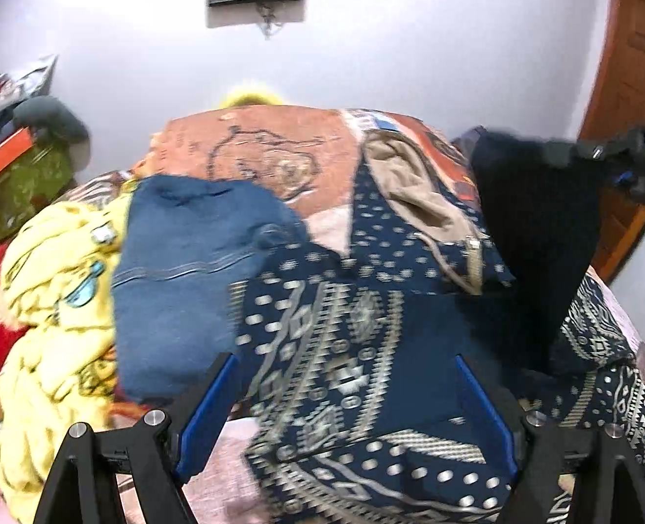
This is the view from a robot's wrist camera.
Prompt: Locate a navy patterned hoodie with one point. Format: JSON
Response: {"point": [374, 353]}

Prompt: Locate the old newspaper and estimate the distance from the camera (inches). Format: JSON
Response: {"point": null, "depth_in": null}

